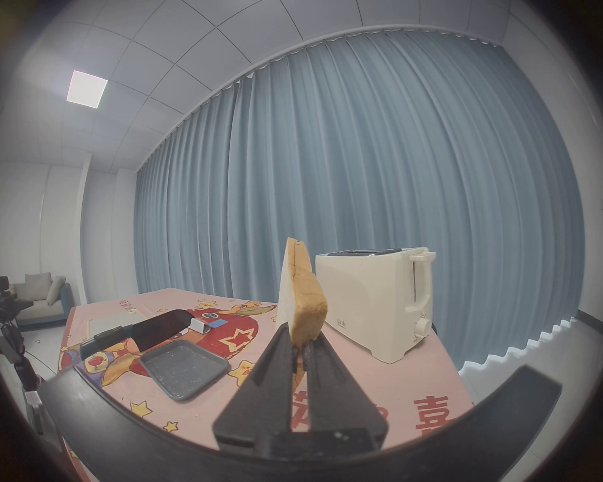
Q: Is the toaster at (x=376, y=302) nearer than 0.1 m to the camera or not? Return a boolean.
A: False
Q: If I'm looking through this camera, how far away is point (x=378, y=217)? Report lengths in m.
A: ~0.84 m.
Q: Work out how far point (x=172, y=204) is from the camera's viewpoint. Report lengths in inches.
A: ~64 in.
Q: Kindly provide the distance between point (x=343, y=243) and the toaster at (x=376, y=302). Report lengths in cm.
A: ~71 cm.
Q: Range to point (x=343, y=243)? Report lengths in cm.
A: ~91 cm.
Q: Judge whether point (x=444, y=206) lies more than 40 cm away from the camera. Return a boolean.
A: True
